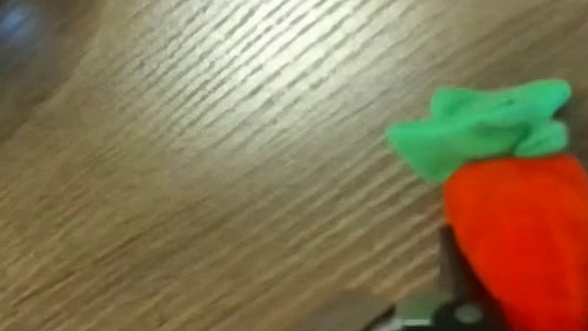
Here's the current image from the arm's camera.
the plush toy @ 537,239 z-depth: 0.144 m
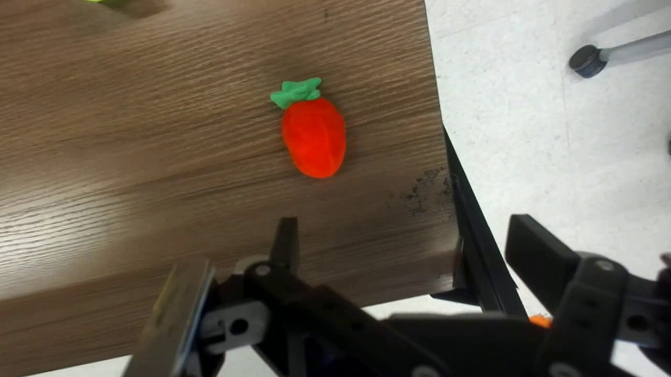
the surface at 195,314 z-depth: 0.096 m
